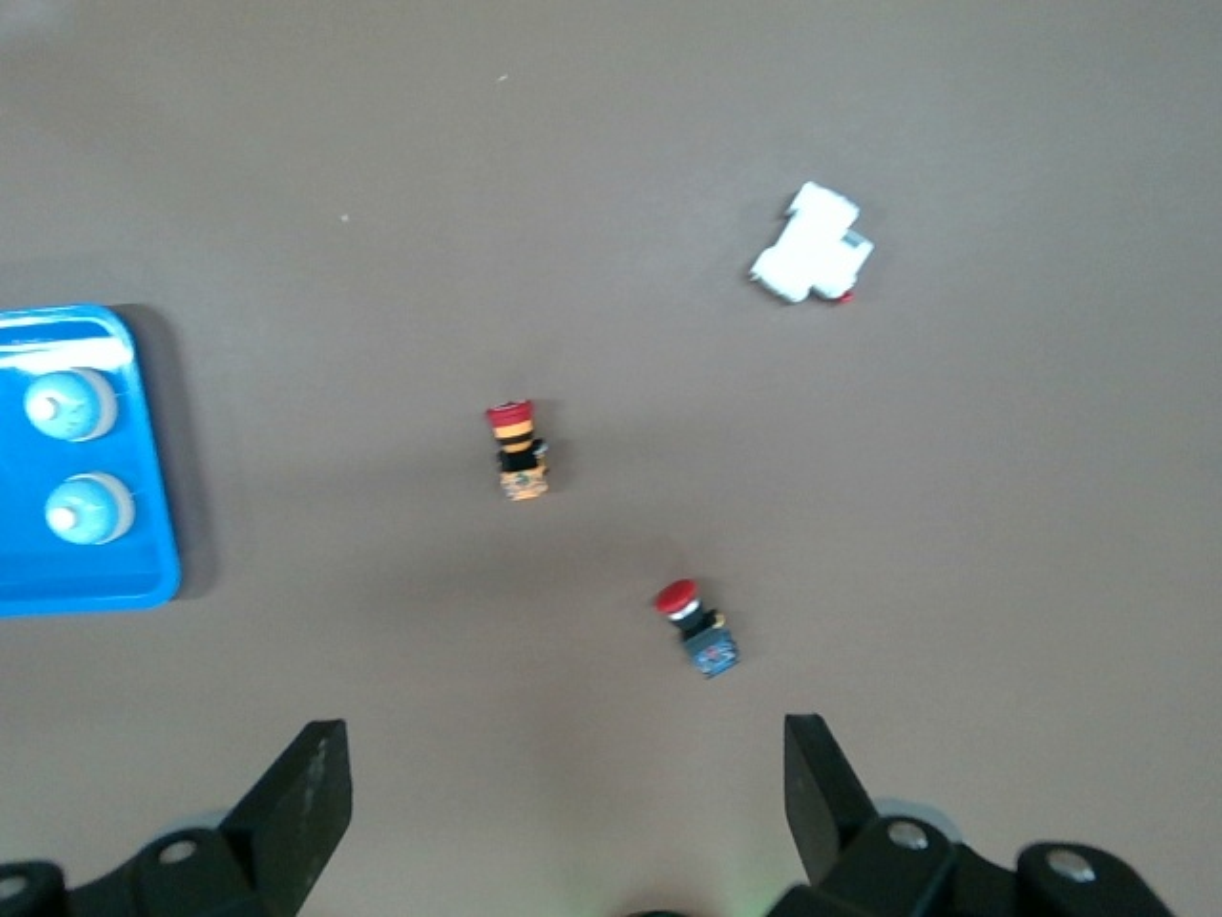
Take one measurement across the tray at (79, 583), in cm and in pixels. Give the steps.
Actual size ≈ 27.2 cm
Edges: (91, 304), (91, 612)
Size in pixels = 612 − 304 = 308 px
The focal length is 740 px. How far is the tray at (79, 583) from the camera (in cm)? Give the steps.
Depth = focal length × actual size ÷ size in pixels = 740 × 27.2 ÷ 308 = 65.4 cm
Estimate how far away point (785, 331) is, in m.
0.586
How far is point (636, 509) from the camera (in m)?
0.624
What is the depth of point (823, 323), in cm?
58.2
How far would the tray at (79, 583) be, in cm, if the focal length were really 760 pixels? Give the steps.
Depth = focal length × actual size ÷ size in pixels = 760 × 27.2 ÷ 308 = 67.1 cm
